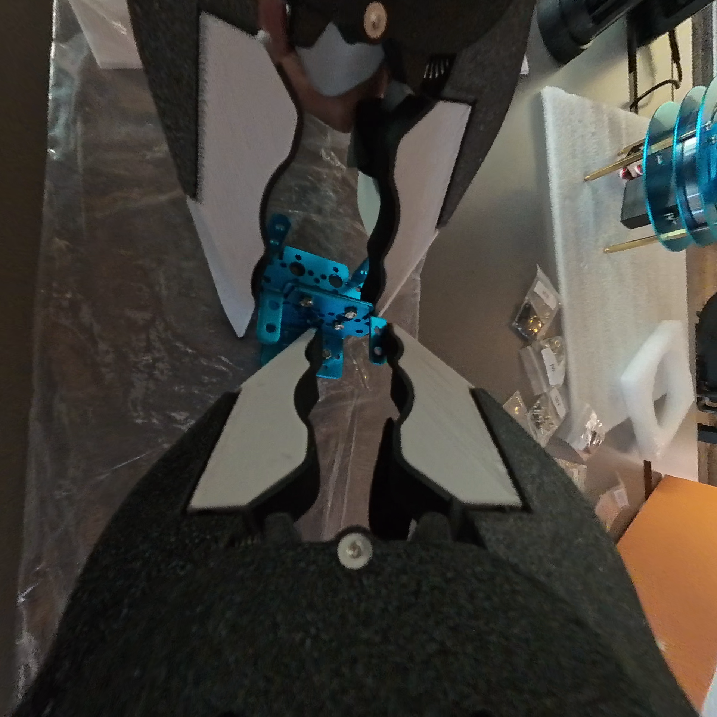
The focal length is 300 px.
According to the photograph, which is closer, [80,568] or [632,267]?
[80,568]

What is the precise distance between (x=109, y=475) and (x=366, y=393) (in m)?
0.123

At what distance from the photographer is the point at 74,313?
4.59 inches

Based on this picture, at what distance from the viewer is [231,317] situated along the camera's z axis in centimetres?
13.0

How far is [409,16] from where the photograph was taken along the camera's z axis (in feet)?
0.241

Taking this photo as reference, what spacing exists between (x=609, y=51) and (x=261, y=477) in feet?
1.561

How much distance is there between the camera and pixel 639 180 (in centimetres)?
27.2

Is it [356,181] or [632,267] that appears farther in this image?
[632,267]

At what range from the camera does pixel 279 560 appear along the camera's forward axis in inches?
1.98

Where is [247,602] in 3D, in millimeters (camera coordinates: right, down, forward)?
(-17, 37, 45)

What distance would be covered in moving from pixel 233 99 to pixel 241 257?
4.3 cm

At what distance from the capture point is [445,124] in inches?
3.79

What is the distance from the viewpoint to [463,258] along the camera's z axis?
21.1 cm

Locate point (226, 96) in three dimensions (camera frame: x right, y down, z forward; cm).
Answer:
(-3.4, -6.6, 7.6)

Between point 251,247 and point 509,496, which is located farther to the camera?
point 251,247

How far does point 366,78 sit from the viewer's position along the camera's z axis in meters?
0.103
